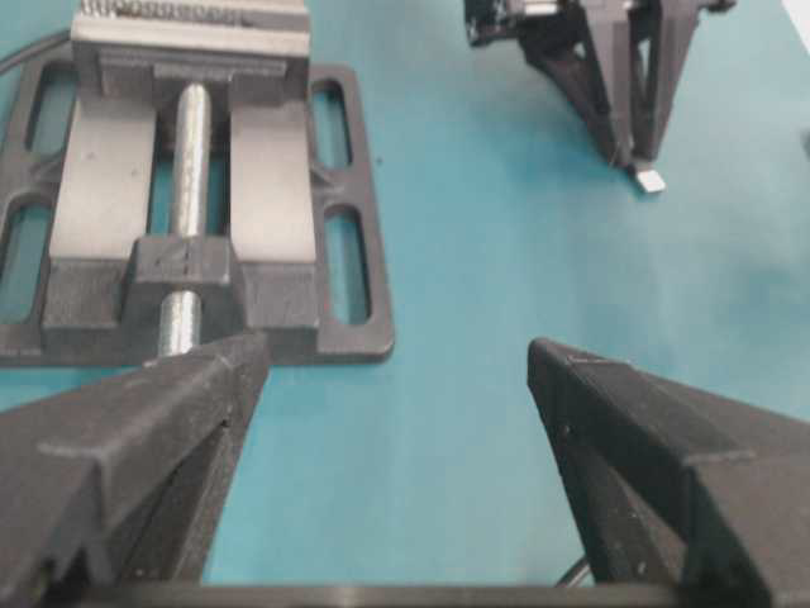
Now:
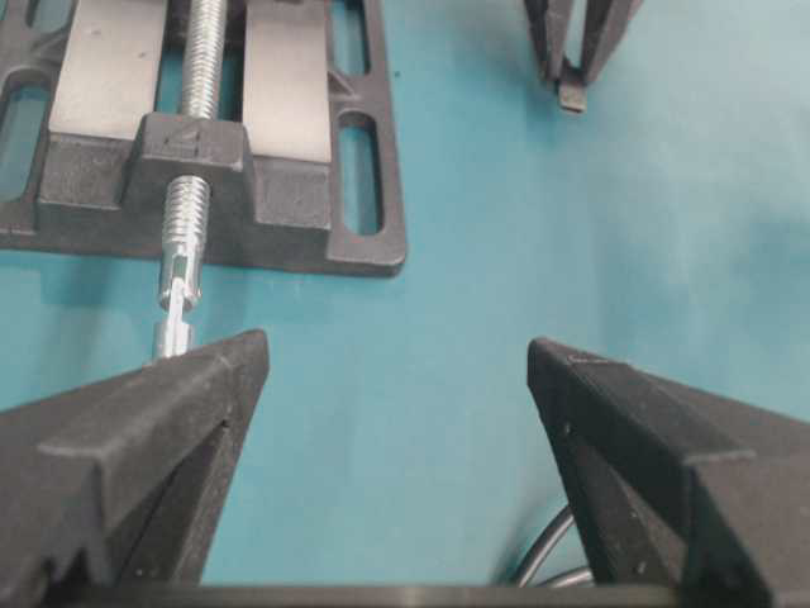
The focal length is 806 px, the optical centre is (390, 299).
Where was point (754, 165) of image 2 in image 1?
[733, 217]
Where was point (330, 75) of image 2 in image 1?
[313, 172]
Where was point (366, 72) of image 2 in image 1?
[348, 163]
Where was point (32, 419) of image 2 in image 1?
on the gripper
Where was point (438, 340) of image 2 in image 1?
[430, 422]
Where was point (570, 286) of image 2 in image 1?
hidden
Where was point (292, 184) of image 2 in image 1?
[280, 286]
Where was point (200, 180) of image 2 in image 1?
[191, 295]
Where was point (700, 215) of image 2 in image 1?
[681, 274]
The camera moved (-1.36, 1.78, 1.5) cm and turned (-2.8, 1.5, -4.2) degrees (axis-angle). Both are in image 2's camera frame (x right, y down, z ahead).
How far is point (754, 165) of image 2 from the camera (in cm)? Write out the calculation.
Same point in image 1: (733, 217)
Lens distortion: small
Corrected for the turn = (733, 217) rotated by (2.8, -1.5, 4.2) degrees = (717, 203)
Disparity in y = 203 - 165 = 38 px
Pixels from centre = 203 - 299 = -96 px
Depth = (focal length × move down - pixels from centre × move ahead) / disparity = (806 × 1.78 - (-96) × 1.5) / 38 = (1434.68 - (-144)) / 38 = 1578.68 / 38 = 41.5 cm
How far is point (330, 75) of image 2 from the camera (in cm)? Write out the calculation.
Same point in image 1: (313, 172)
Lens distortion: small
Corrected for the turn = (313, 172) rotated by (2.8, -1.5, 4.2) degrees = (302, 125)
Disparity in y = 125 - 75 = 50 px
Pixels from centre = 125 - 299 = -174 px
Depth = (focal length × move down - pixels from centre × move ahead) / disparity = (806 × 1.78 - (-174) × 1.5) / 50 = (1434.68 - (-261)) / 50 = 1695.68 / 50 = 33.9 cm
